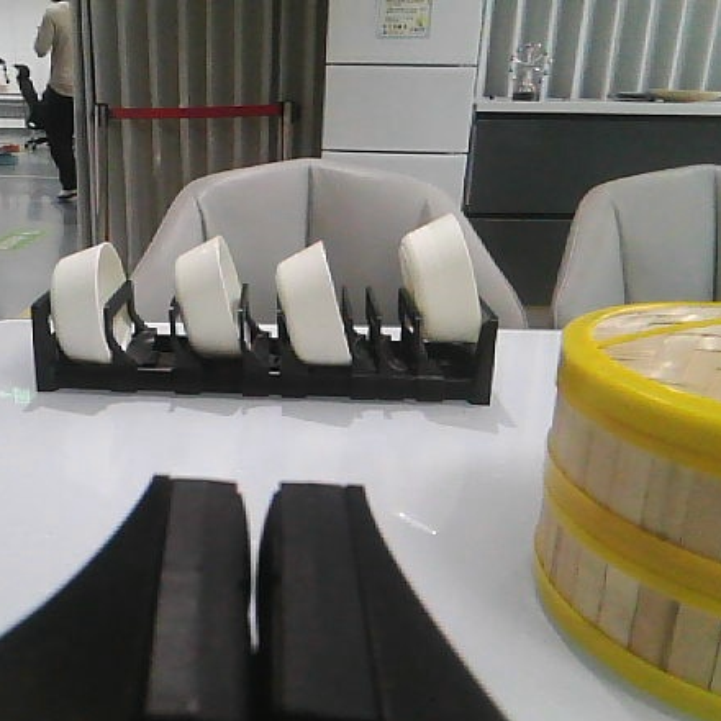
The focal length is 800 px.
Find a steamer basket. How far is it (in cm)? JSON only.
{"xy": [657, 533], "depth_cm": 35.5}
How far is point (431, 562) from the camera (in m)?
0.472
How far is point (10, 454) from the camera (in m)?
0.598
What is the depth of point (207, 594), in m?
0.093
